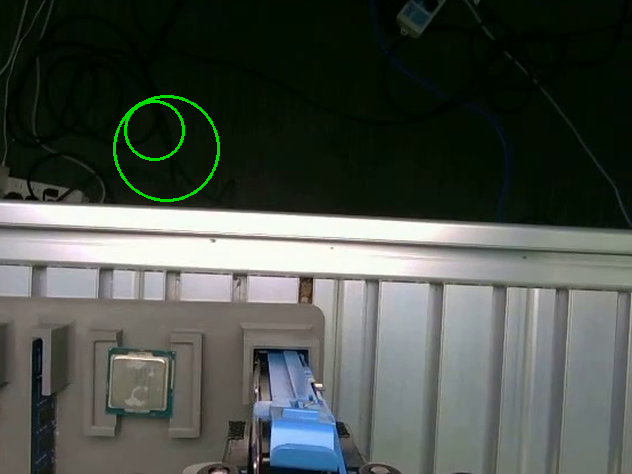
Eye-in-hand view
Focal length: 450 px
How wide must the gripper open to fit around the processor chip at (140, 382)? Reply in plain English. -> The processor chip at (140, 382) has a width of 1.4 inches.
